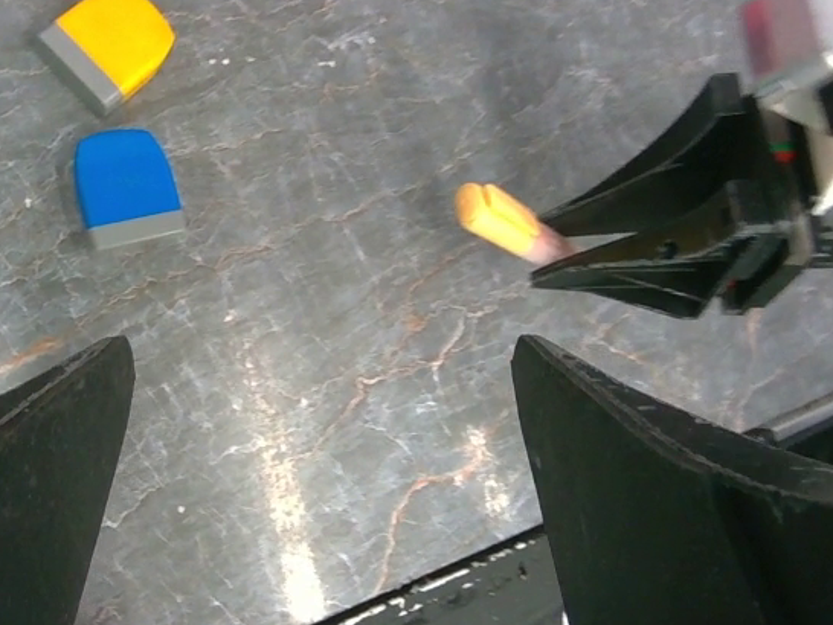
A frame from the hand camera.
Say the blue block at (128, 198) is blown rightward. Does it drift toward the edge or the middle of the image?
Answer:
The middle.
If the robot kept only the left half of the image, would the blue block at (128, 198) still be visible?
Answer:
Yes.
